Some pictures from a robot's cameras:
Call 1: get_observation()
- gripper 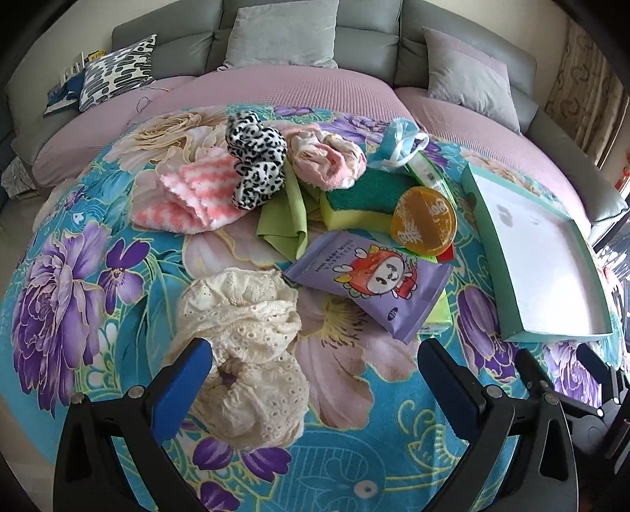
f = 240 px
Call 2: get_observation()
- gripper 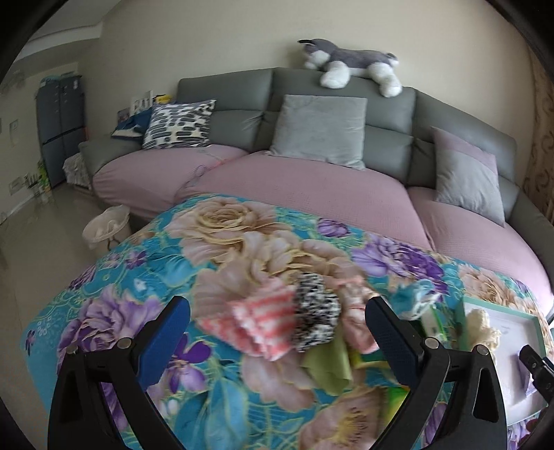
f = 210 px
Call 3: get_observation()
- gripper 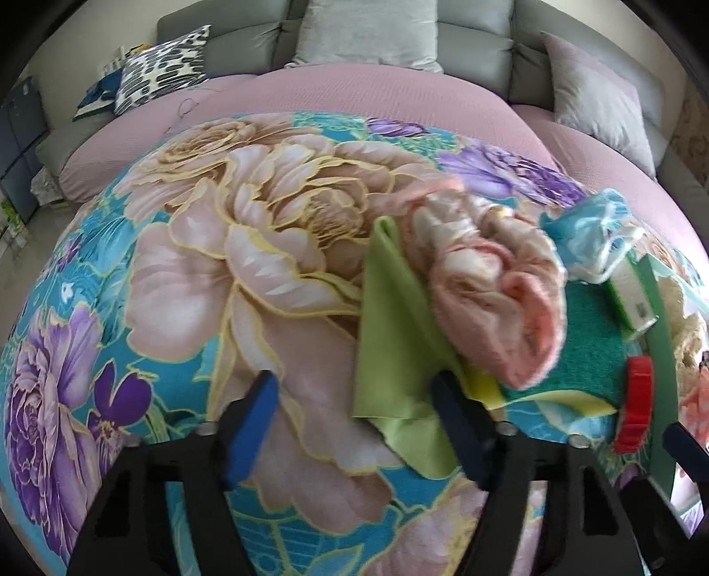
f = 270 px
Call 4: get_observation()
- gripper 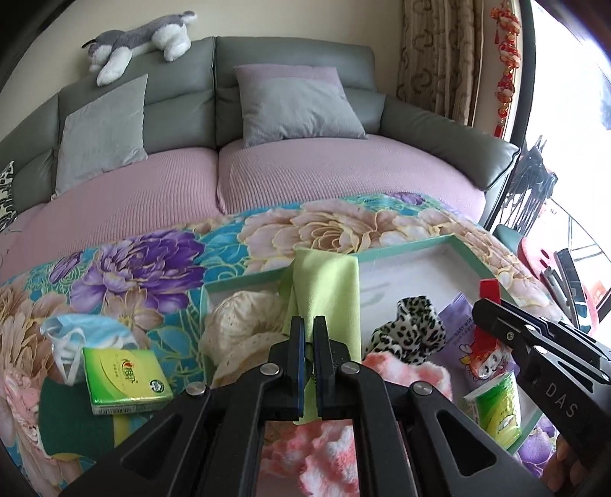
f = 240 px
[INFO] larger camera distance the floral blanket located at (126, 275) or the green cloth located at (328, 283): floral blanket
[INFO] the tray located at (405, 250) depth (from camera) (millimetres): 240
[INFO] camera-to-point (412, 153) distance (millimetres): 632
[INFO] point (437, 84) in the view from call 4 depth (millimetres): 785
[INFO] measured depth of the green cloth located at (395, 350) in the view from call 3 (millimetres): 112
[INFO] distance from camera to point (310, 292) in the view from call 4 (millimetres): 128
